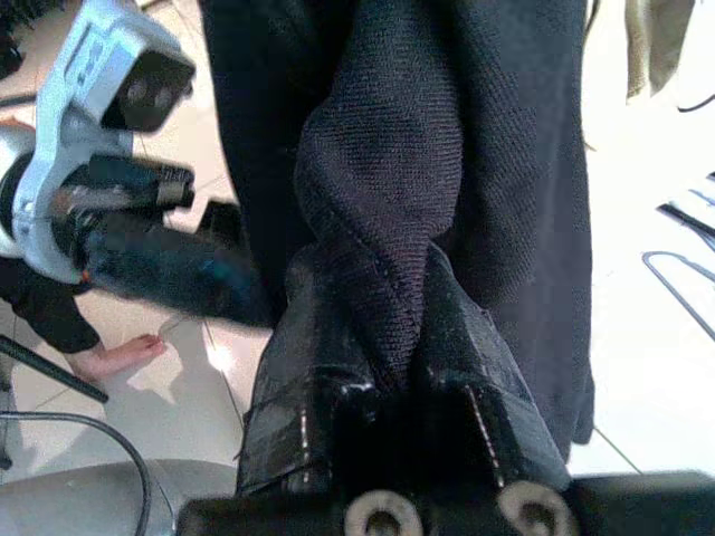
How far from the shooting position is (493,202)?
3.45 inches

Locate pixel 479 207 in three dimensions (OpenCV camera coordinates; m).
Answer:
(0.024, -0.011, 0.088)

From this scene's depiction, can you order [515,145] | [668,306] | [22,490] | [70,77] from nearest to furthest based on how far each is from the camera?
[515,145], [70,77], [22,490], [668,306]

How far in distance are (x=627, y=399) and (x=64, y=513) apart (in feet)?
2.745

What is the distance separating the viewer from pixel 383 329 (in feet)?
0.200

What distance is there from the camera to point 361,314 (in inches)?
2.46

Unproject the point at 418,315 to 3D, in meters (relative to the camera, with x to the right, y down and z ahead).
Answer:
(0.008, 0.007, 0.063)

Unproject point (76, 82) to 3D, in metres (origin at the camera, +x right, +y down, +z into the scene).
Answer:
(-0.101, -0.065, 0.159)

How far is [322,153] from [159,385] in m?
1.094

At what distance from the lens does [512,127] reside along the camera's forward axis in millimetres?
81

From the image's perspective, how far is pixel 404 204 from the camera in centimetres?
7.6

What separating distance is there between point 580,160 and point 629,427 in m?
0.828

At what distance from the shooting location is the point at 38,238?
0.564 ft

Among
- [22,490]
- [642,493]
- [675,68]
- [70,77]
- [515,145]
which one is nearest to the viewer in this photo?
[642,493]

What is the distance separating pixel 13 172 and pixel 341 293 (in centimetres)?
17.8

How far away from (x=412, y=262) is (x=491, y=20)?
0.042 metres

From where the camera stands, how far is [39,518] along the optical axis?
0.759 ft

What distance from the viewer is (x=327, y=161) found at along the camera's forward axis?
7.5cm

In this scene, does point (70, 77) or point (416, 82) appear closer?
point (416, 82)

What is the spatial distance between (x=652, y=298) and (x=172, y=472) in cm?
89.5

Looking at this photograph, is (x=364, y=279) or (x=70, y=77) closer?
(x=364, y=279)

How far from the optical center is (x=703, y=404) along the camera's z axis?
74.5 cm

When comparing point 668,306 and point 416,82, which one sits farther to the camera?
point 668,306
